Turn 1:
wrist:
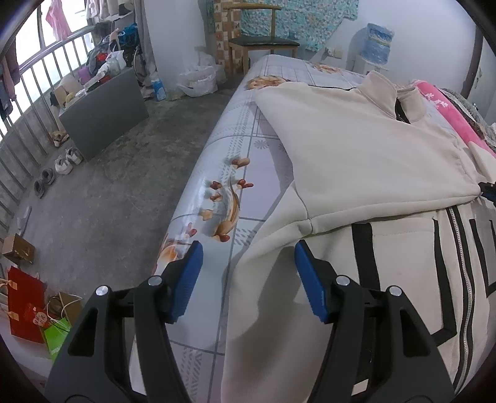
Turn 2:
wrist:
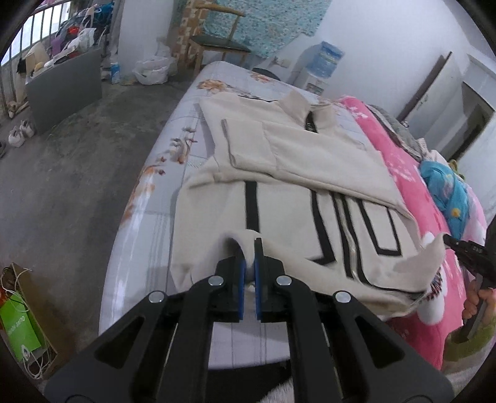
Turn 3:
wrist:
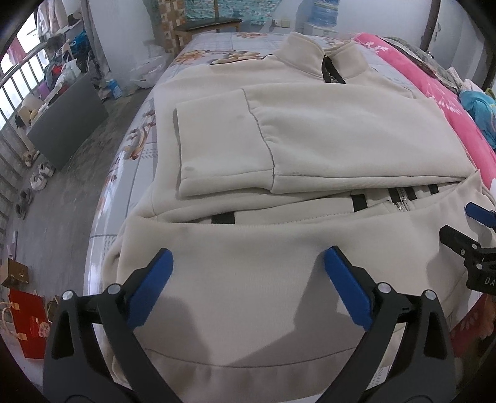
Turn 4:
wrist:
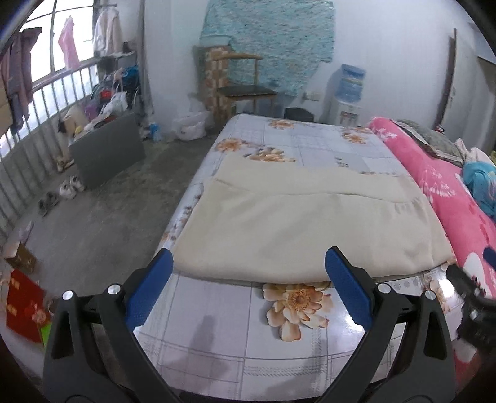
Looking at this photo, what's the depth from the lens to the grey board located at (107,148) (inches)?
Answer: 39.9 inches
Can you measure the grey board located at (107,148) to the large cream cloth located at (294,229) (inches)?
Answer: 52.7 inches
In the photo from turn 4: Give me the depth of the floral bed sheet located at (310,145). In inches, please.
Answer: 20.3 inches
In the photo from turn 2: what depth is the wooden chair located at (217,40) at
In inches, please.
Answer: 41.7 inches
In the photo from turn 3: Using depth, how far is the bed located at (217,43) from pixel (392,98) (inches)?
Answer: 15.4 inches
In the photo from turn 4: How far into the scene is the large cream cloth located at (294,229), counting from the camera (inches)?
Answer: 10.1 inches
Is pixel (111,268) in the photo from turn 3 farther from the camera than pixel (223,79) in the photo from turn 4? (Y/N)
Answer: N
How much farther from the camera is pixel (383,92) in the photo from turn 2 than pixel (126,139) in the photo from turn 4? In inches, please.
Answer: 22.1 inches
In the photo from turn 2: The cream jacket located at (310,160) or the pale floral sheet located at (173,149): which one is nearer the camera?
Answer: the pale floral sheet
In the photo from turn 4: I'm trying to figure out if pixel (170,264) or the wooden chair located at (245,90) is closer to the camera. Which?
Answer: pixel (170,264)
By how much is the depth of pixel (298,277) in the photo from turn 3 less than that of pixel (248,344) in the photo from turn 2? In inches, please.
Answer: 1.6 inches
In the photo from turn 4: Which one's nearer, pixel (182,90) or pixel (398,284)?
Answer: pixel (398,284)
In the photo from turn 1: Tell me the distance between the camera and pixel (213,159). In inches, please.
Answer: 7.1 inches
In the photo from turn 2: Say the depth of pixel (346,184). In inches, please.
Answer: 11.5 inches
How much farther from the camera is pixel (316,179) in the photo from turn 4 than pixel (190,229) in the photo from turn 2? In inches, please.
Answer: 5.7 inches
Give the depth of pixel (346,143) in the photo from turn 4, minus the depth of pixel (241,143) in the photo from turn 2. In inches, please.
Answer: 11.4 inches
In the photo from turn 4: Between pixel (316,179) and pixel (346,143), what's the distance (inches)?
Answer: 13.0 inches
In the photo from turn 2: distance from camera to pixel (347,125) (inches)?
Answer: 22.3 inches
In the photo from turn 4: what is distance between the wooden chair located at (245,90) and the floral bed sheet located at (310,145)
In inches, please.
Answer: 41.7 inches
